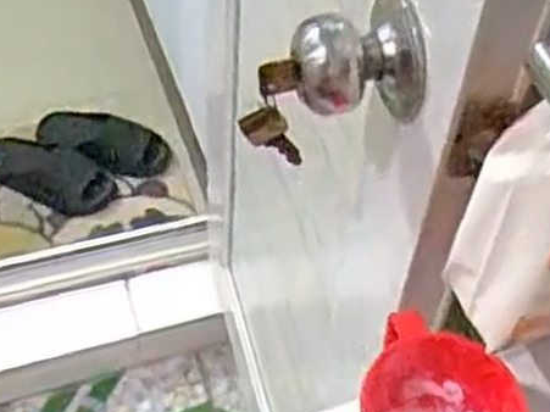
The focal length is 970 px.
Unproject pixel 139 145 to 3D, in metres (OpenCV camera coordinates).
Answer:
(-0.245, -0.109, 1.746)

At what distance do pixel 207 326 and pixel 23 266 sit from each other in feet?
0.909

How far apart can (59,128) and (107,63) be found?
15.4cm

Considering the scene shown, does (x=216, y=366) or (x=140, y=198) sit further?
(x=140, y=198)

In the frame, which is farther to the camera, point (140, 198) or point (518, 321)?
point (140, 198)

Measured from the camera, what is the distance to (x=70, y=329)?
1.381 meters

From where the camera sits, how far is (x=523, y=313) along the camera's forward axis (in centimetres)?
49.5

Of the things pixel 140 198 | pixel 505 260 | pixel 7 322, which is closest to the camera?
pixel 505 260

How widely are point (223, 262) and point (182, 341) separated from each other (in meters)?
0.128

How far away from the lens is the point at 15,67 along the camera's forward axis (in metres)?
1.682

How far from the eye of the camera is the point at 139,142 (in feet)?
5.739

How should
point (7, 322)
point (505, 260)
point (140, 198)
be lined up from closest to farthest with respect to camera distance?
point (505, 260)
point (7, 322)
point (140, 198)

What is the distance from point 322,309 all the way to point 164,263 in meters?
0.243

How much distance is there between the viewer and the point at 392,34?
1.688 ft

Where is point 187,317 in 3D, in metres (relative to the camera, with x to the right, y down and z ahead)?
(-0.126, 0.160, 1.395)

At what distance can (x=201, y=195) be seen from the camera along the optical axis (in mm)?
1710

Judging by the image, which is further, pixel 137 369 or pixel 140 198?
pixel 140 198

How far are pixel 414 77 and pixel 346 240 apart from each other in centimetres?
80.6

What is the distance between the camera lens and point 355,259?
134.3 cm

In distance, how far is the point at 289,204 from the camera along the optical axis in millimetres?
1326

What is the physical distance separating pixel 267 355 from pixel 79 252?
31.1 centimetres

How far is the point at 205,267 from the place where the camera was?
1.421 meters

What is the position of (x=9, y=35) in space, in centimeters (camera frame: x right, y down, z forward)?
(-45.5, -29.1, 164.1)
